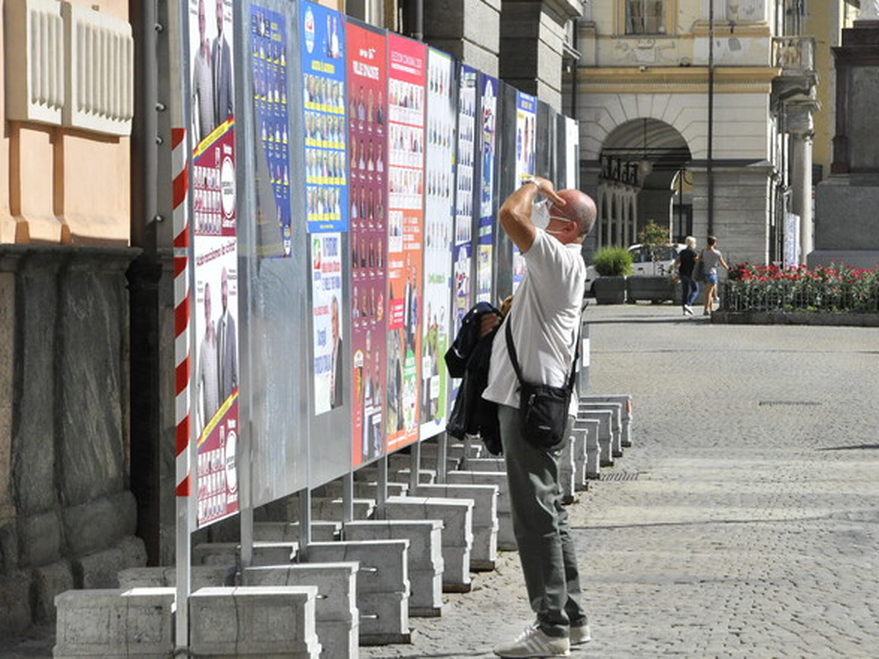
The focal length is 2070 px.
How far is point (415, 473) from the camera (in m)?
11.148
